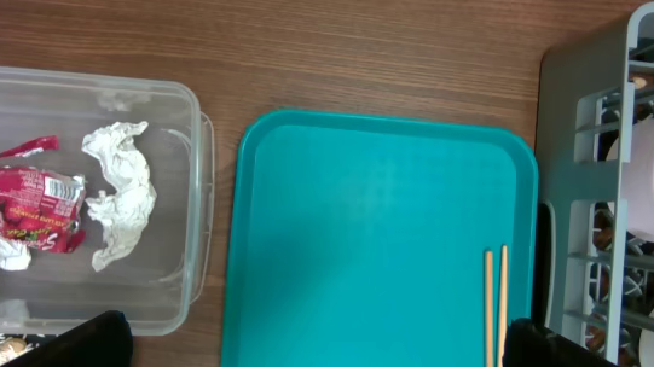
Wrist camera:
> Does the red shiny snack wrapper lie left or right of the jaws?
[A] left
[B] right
[A]
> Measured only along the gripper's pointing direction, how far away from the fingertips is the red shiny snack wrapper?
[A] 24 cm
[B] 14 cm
[A]
